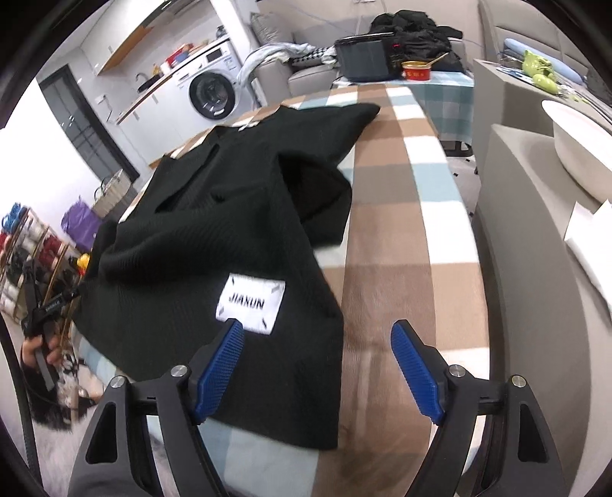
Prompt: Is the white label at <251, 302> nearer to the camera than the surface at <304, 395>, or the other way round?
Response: The surface at <304, 395>.

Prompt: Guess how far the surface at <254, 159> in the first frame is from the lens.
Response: Depth: 33.1 cm.

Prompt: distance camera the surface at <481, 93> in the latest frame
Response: Somewhere near 47.0 cm.

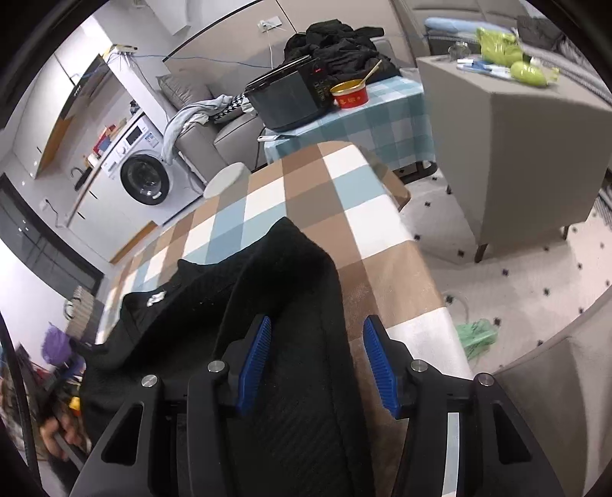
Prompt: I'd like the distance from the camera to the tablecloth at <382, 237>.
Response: About 20.9 cm.

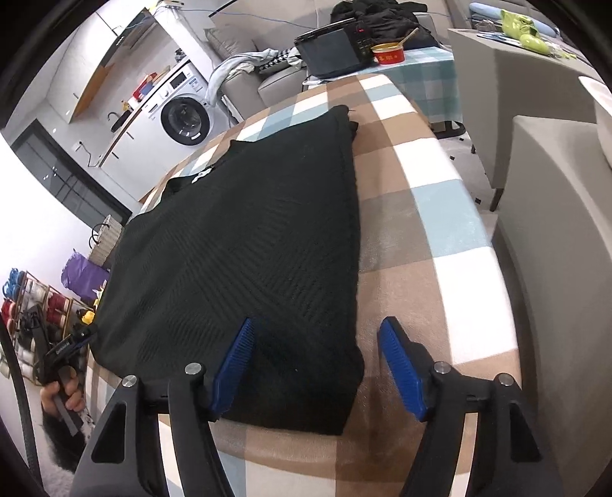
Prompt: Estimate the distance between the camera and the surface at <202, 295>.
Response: That's 19.2 cm.

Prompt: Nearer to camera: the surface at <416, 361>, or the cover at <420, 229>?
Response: It's the surface at <416, 361>.

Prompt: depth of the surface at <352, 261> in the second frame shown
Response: Looks like 20.9 cm.

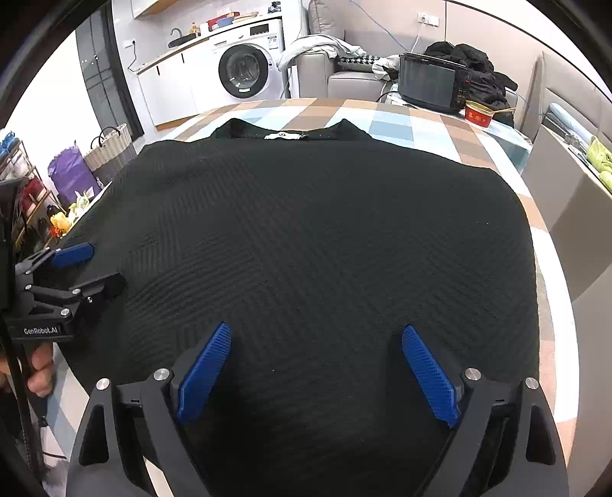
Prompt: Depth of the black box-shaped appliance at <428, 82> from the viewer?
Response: Roughly 60.0 cm from the viewpoint.

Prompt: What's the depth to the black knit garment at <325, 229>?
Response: 16.4 cm.

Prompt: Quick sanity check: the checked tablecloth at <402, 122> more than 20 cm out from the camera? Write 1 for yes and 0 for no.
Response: 1

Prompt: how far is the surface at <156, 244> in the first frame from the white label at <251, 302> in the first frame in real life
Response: Close to 13.2 cm.

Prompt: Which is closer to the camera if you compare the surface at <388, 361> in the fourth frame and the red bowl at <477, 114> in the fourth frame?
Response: The surface at <388, 361> in the fourth frame is nearer.

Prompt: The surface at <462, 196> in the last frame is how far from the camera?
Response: The surface at <462, 196> in the last frame sits about 17.7 cm away.

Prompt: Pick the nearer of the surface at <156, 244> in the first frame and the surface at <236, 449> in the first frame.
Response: The surface at <236, 449> in the first frame sits closer.

